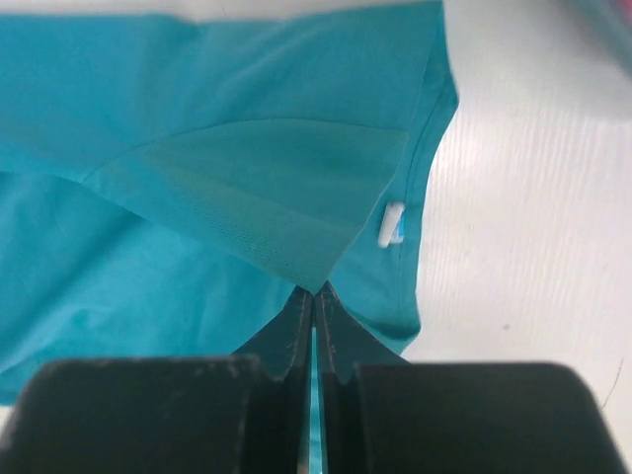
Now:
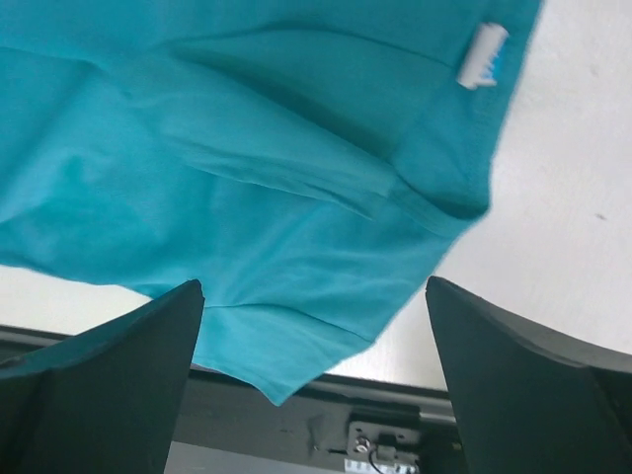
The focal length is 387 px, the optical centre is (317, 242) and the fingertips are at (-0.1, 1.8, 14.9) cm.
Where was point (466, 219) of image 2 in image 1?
[404, 339]
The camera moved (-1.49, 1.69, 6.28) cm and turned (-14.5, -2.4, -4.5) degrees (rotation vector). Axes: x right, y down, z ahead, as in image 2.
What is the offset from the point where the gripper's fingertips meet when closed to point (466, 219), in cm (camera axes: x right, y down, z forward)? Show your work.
In image 1: (404, 339)
Lens distortion: small
With the camera's turn undone = (404, 339) rotated by (14.5, 2.4, 4.5) degrees = (414, 247)
Shift in x = 414 − 466 = -52 px
Pixels from centre = 414 − 317 = 97 px
Depth = (focal length × move right − pixels from centre × move ahead) / shift = (387 × (-1.49) − 97 × 6.28) / (-52) = (-576.63 − 609.16) / (-52) = -1185.79 / (-52) = 22.8 cm
Right of the camera = (x − centre x) × depth / focal length = (466 − 317) × 22.8 / 387 = 8.8 cm
Down from the camera = (y − centre y) × depth / focal length = (219 − 242) × 22.8 / 387 = -1.4 cm
From the fingertips = (right, down, depth) − fingertips = (8.8, -1.4, 22.8) − (-0.1, 1.8, 14.9) = (8.9, -3.2, 7.9) cm
Between the fingers? no
